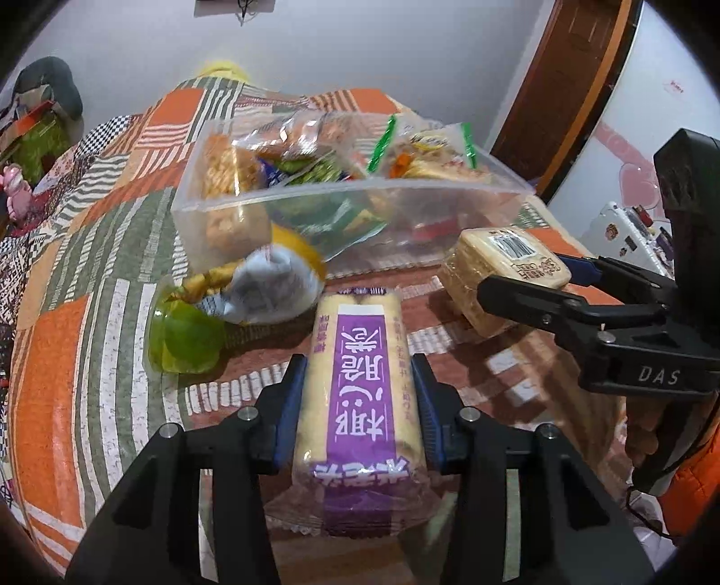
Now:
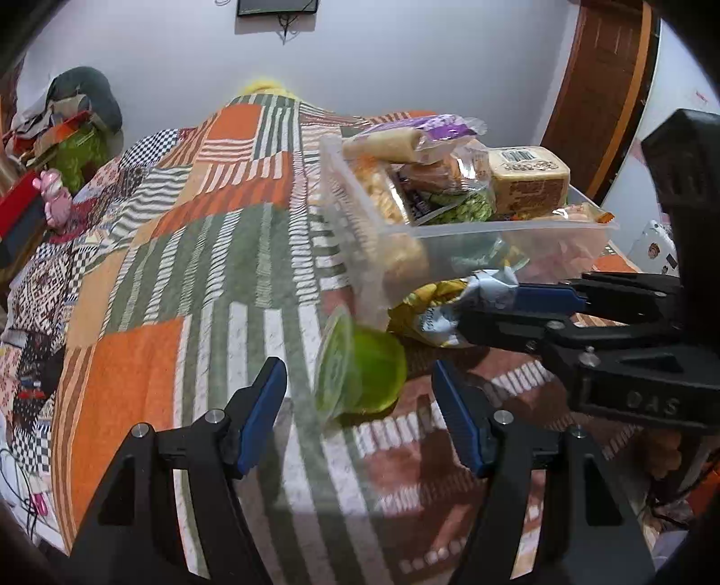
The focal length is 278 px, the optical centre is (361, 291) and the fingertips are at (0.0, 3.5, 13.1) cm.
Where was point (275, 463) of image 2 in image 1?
[129, 414]
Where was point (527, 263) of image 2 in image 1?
[384, 228]
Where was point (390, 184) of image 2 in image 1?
[234, 159]
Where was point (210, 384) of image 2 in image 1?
[92, 347]
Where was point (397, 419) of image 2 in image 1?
[221, 384]
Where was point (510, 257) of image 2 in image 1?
[359, 222]
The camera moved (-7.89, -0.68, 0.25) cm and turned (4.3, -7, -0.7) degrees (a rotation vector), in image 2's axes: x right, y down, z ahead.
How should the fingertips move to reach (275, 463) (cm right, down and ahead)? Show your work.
Same point in image 1: (129, 414)
Lens distortion: too large to triangulate
Depth ≈ 11.2 cm
Right of the camera ≈ -4.2 cm
Down from the camera ≈ 8.4 cm
Offset = (right, down, depth) - fingertips = (-4.2, 8.4, 11.2) - (0.0, 3.5, 13.1) = (-4.2, 4.9, -1.9) cm
Between the fingers? no
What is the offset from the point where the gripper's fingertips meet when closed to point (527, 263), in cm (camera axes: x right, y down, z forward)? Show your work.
Same point in image 1: (384, 228)
Lens distortion: too large to triangulate
Depth ≈ 15.8 cm
Right of the camera ≈ 10.9 cm
Down from the camera ≈ -1.9 cm
Offset = (right, down, depth) - fingertips = (10.9, -1.9, 15.8) - (0.0, 3.5, 13.1) = (10.9, -5.4, 2.7) cm
Between the fingers? no
